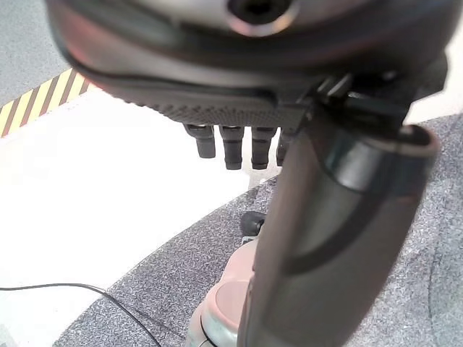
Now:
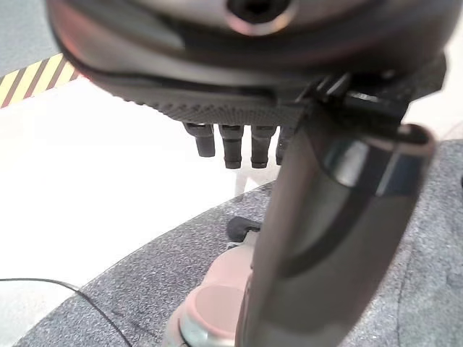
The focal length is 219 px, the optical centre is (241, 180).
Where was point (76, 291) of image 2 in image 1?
[102, 293]
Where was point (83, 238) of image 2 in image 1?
[105, 242]
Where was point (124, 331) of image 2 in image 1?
[150, 329]
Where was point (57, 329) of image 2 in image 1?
[87, 330]
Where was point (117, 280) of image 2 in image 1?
[140, 281]
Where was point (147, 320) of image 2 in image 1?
[172, 318]
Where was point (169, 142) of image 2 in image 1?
[177, 142]
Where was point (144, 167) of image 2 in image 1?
[155, 169]
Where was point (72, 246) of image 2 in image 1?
[96, 250]
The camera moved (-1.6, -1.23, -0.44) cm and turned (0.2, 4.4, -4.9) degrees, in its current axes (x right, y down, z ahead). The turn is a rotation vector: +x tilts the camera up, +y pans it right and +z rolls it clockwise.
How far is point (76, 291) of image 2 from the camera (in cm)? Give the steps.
Match in image 1: (102, 293)
Lens distortion: small
Without the rotation = (102, 293) rotated by (-0.2, -4.4, 4.9) degrees = (67, 287)
Disparity in x = 67 - 76 = -9 px, too small to triangulate
Estimated depth ~ 50.4 cm
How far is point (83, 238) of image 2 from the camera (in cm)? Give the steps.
Match in image 1: (105, 242)
Lens distortion: small
Without the rotation = (105, 242) rotated by (-0.2, -4.4, 4.9) degrees = (75, 233)
Disparity in x = 75 - 83 = -8 px, too small to triangulate
Estimated depth ~ 51.5 cm
